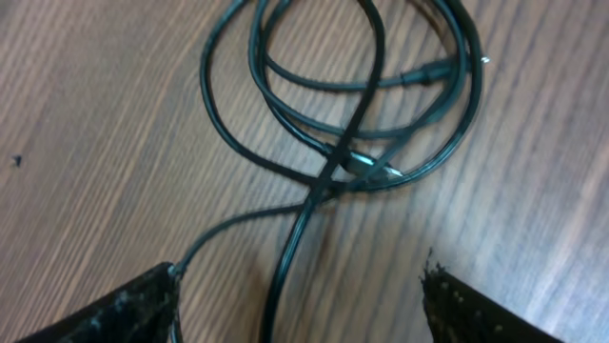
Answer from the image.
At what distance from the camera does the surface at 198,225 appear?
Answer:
~172 mm
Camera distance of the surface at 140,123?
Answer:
~189 mm
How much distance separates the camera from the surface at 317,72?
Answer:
~171 mm
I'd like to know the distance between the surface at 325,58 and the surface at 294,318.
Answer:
~139 mm
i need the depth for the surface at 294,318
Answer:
~155 mm
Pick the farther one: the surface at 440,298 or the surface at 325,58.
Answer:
the surface at 325,58
